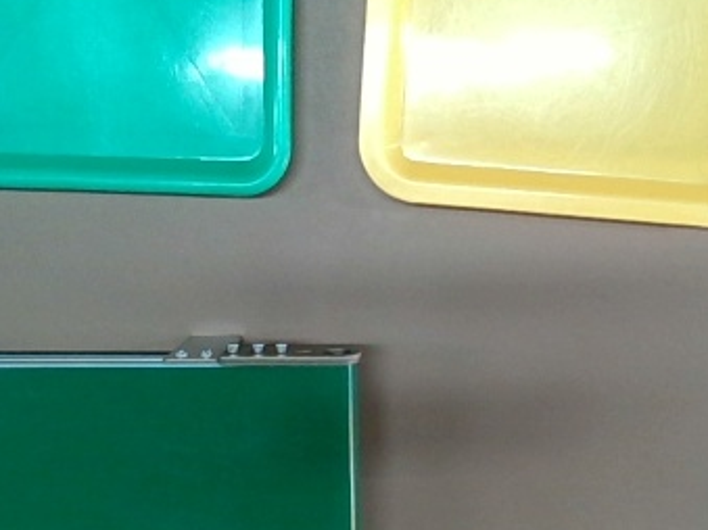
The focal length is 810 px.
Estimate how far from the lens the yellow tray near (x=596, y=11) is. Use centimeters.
50.0 centimeters

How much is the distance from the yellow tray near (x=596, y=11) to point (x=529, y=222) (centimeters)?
13.7 centimeters

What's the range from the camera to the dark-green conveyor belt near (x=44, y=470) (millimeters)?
498 millimeters

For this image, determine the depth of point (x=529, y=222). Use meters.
0.520 meters

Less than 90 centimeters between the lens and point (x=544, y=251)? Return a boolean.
True

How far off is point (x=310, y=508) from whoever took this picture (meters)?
0.491 meters

